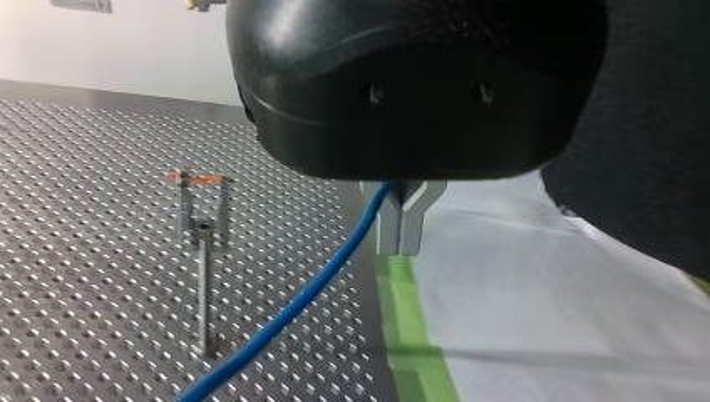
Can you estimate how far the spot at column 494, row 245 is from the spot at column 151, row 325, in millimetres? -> about 393 millimeters
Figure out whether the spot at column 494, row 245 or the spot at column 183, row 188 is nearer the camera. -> the spot at column 183, row 188
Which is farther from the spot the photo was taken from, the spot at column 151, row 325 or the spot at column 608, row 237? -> the spot at column 608, row 237
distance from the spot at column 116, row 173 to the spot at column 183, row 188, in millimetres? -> about 311 millimeters
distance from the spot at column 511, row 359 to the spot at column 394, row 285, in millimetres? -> about 129 millimeters
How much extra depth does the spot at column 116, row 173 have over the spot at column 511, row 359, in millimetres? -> about 115 millimeters
